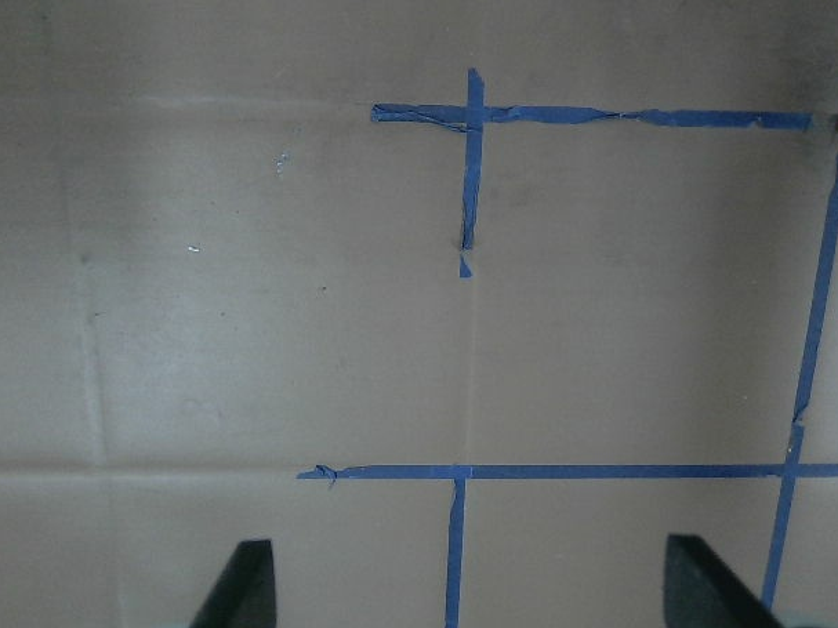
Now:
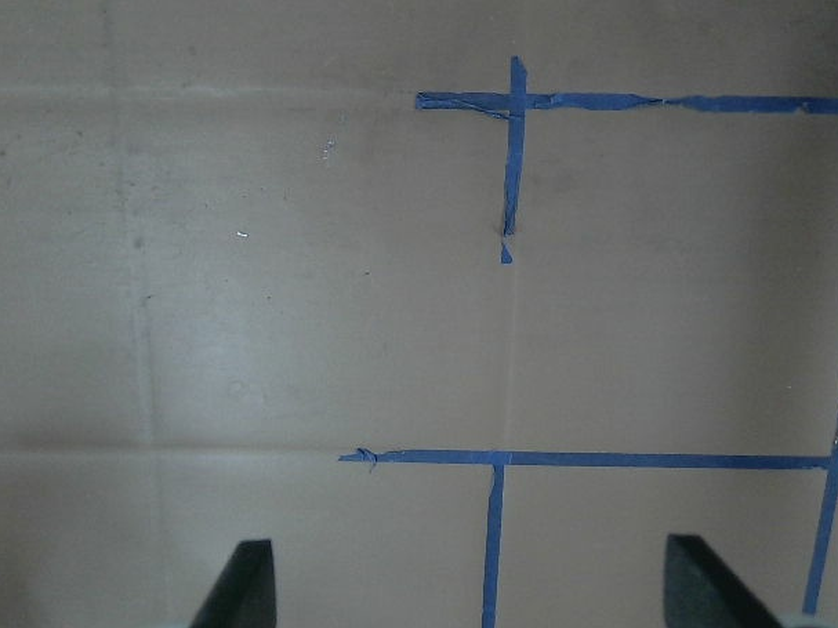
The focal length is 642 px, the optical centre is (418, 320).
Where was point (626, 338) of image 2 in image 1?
[585, 351]
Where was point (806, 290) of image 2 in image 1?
[761, 302]
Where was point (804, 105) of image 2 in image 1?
[758, 120]
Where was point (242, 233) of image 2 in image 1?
[193, 248]
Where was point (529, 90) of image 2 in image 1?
[486, 103]
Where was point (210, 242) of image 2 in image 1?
[160, 257]
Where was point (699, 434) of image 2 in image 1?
[657, 444]
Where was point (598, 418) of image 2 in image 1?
[558, 431]
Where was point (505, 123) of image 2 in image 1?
[463, 136]
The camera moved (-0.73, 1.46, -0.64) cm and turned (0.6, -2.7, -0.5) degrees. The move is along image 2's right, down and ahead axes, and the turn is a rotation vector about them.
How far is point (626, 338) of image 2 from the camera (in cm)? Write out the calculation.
In image 1: (585, 351)
Lens distortion: small
Without the rotation = (585, 351) rotated by (-0.6, 2.7, 0.5) degrees = (618, 360)
Disparity in y = 360 − 338 = 22 px
Pixels from centre = 360 − 320 = 40 px
Depth = (focal length × move down − pixels from centre × move ahead) ÷ disparity = (642 × 1.46 − 40 × (-0.64)) ÷ 22 = (937.32 − (-25.6)) ÷ 22 = 962.92 ÷ 22 = 43.8 cm
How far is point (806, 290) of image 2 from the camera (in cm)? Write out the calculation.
In image 1: (761, 302)
Lens distortion: small
Without the rotation = (761, 302) rotated by (-0.6, 2.7, 0.5) degrees = (801, 312)
Disparity in y = 312 − 290 = 22 px
Pixels from centre = 312 − 320 = -8 px
Depth = (focal length × move down − pixels from centre × move ahead) ÷ disparity = (642 × 1.46 − (-8) × (-0.64)) ÷ 22 = (937.32 − 5.12) ÷ 22 = 932.2 ÷ 22 = 42.4 cm
